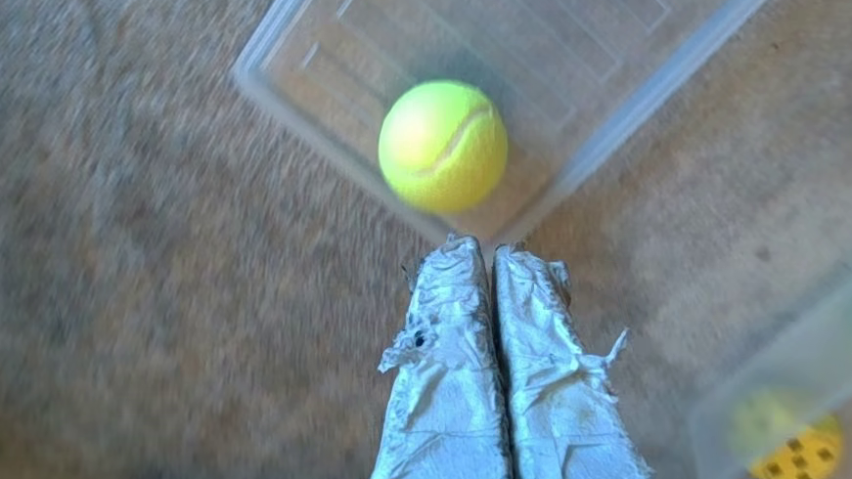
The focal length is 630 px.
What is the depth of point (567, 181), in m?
0.361
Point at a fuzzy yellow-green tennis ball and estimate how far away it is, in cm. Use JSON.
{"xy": [441, 138], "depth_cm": 29.4}
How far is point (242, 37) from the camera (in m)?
0.337
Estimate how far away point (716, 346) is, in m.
0.410
